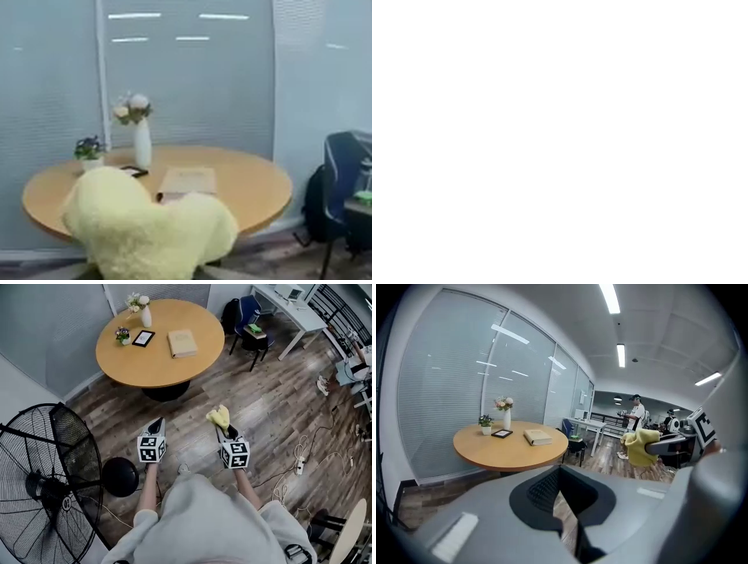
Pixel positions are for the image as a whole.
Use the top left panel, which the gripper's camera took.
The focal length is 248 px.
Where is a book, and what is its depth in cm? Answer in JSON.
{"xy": [190, 183], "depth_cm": 69.9}
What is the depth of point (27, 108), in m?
1.326
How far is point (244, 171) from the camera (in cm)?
90.9
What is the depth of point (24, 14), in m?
1.229
